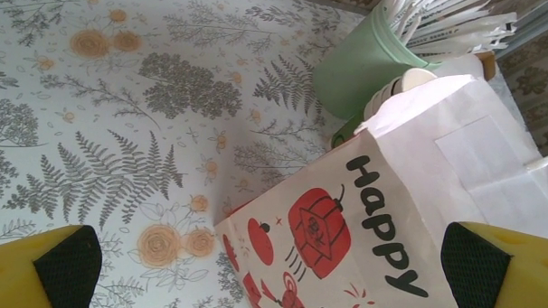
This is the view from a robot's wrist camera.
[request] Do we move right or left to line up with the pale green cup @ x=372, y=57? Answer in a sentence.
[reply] Relative to the end effector, the pale green cup @ x=372, y=57 falls on the right.
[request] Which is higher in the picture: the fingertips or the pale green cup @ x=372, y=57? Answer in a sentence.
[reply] In the picture, the pale green cup @ x=372, y=57 appears higher than the fingertips.
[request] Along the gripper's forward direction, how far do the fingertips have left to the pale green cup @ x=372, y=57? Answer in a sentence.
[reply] To be level with the pale green cup @ x=372, y=57, the gripper must still advance 0.341 metres.
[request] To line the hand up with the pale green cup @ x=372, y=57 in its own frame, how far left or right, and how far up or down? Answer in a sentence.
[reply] Aligning the claw with the pale green cup @ x=372, y=57 in the tool frame takes 0.128 metres right and 0.054 metres down.
